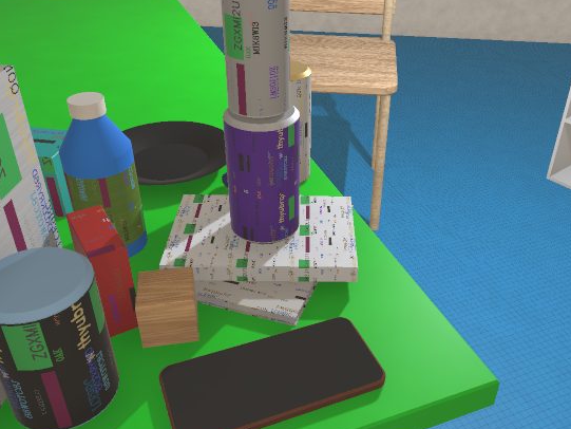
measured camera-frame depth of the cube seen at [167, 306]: 46.5 cm
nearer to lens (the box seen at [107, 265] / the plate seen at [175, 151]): the box
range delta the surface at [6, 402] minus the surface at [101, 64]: -59.8 cm
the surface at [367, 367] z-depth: 45.3 cm
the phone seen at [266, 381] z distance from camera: 44.3 cm
